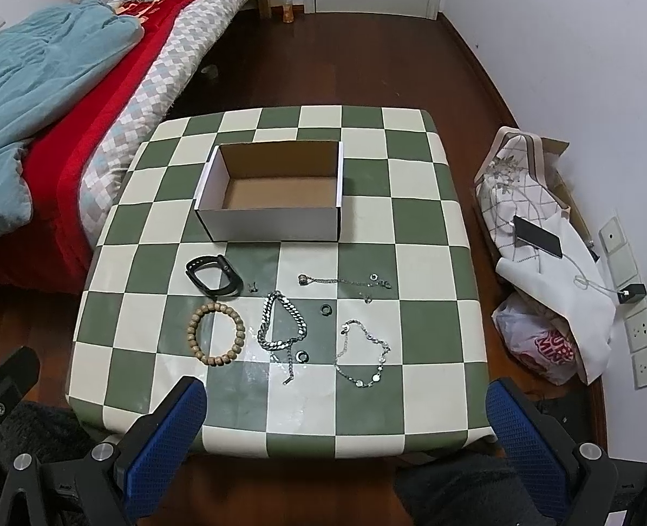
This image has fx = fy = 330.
What's the distance to the checkered table near x=424, y=262 from the camera position? Answer: 424 mm.
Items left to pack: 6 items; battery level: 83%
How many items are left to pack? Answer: 6 items
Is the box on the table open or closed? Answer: Open
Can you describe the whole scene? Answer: A table with a green and white checkered cover stands on a dark reddish-brown floor, holding a box, a black wristband, a beaded bracelet and several pieces of silver-coloured jewellery. A bed with red and blue bedding is on the left, and bags sit by the white wall on the right. Two gripper parts with blue pads reach in from the bottom corners.
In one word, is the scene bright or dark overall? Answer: Bright
